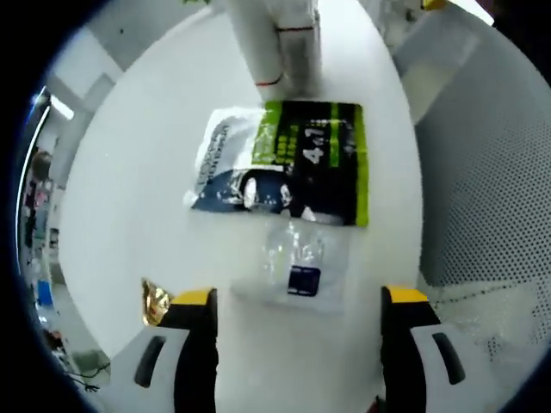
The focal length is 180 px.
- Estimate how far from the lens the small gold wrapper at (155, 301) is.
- 136 mm.
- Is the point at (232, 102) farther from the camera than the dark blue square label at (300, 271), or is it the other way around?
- The point at (232, 102).
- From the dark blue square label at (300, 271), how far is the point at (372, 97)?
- 184 mm.
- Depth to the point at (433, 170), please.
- 139 mm.
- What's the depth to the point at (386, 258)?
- 122 mm.
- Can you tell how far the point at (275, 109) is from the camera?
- 157 mm.
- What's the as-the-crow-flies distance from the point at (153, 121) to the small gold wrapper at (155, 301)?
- 252 mm.
